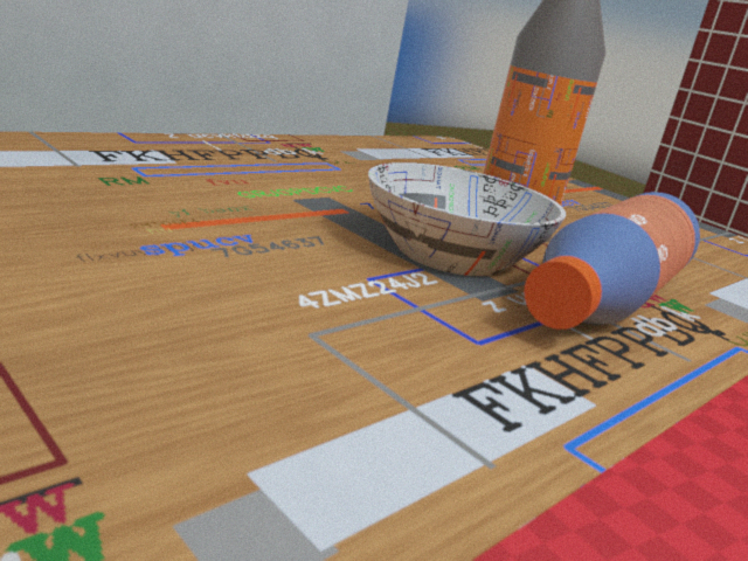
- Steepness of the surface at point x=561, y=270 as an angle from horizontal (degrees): 90 degrees
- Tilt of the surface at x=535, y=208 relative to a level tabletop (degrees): 67 degrees
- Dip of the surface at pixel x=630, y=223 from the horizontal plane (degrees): 14 degrees
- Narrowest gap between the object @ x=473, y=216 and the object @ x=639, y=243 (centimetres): 0.6 cm
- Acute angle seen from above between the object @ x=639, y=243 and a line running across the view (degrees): 54 degrees
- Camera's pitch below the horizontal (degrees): 22 degrees
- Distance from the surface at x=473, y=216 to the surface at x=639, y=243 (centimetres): 13.5 cm
